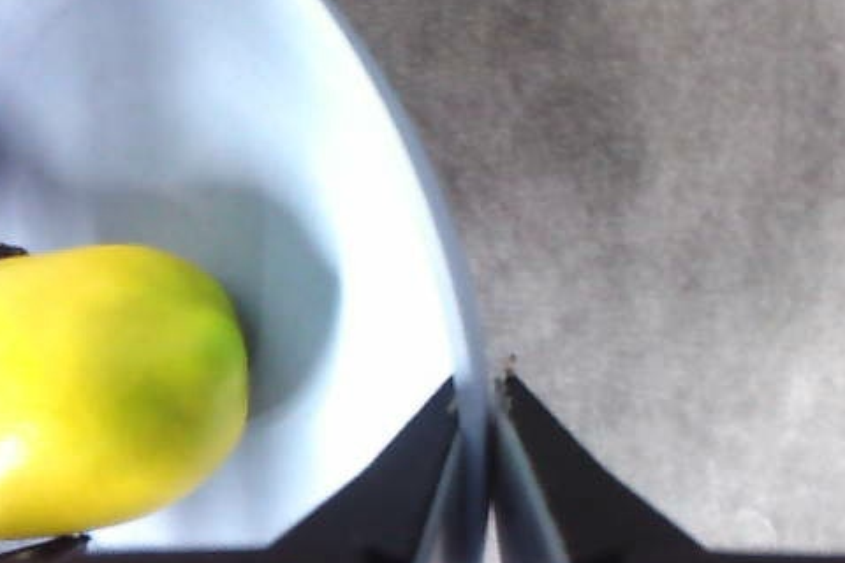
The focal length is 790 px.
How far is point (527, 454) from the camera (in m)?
0.101
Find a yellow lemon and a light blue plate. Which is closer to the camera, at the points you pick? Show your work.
Yellow lemon: pixel (64, 386), depth ≈ 14.9 cm
Light blue plate: pixel (117, 34), depth ≈ 17.4 cm
Compare the depths: 14.9 < 17.4
Closer to the camera: yellow lemon
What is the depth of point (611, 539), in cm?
8.1
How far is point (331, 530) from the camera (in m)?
0.082
